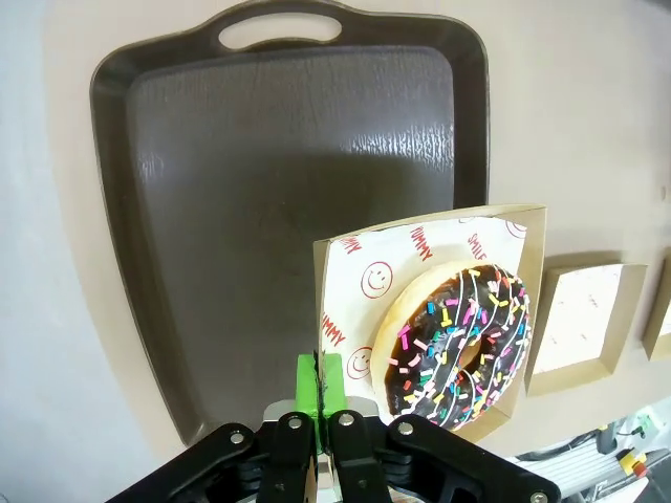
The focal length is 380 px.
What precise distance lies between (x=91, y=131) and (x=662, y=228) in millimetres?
578

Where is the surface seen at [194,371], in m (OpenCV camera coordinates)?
(-0.135, 0.111, 0.338)

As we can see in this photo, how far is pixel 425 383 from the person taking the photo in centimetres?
15.6

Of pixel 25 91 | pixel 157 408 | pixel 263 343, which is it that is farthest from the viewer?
pixel 25 91

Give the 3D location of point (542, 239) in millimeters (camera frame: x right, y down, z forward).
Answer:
(109, -9, 179)

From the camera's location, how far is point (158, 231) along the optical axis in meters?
0.286

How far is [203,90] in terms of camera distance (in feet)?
0.822

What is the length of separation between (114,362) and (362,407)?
0.331 m

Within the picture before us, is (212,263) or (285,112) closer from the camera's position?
(285,112)

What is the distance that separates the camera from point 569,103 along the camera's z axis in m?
0.265

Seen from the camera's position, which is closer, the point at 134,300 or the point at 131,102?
the point at 131,102

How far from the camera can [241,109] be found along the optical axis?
258 mm

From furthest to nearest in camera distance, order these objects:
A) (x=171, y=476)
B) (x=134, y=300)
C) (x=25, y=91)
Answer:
(x=25, y=91) → (x=134, y=300) → (x=171, y=476)

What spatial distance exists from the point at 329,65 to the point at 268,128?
0.064 metres

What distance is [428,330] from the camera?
5.88 inches

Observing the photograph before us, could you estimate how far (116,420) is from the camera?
55.53 inches

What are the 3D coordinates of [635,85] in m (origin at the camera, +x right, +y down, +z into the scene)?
(0.294, -0.167, 0.257)

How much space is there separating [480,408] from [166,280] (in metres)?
0.259

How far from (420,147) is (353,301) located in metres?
0.169

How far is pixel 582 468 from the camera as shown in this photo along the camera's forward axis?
2.302ft

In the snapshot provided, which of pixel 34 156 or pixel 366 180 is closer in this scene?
pixel 366 180

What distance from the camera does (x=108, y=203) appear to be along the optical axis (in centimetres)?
25.1

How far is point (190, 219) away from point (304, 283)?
10.6 centimetres
